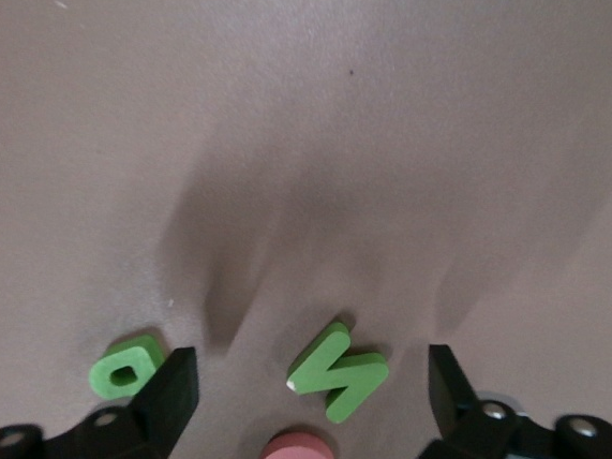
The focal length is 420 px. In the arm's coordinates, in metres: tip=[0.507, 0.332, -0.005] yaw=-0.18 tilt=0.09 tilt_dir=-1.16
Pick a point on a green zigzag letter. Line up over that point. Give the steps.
Green zigzag letter: at (341, 371)
Where the gripper would land: (312, 355)
Error right in the image ~ 0.011 m
Error up in the image ~ -0.004 m
Image right, in the arm's axes = (cos(yaw), sin(yaw)) = (cos(-0.18), sin(-0.18)) = (0.984, -0.179)
Image up, in the arm's axes = (-sin(yaw), cos(yaw)) = (0.179, 0.984)
Move = error right * image right + error up * image up = 0.011 * (0.984, -0.179) + (-0.004) * (0.179, 0.984) = (0.010, -0.006) m
Target = tip + move = (0.507, 0.332) + (0.010, -0.006) = (0.517, 0.326) m
Distance to move = sqrt(0.010**2 + (-0.006)**2) = 0.012 m
Lined up already (within 0.02 m)? 0.012 < 0.02, so yes
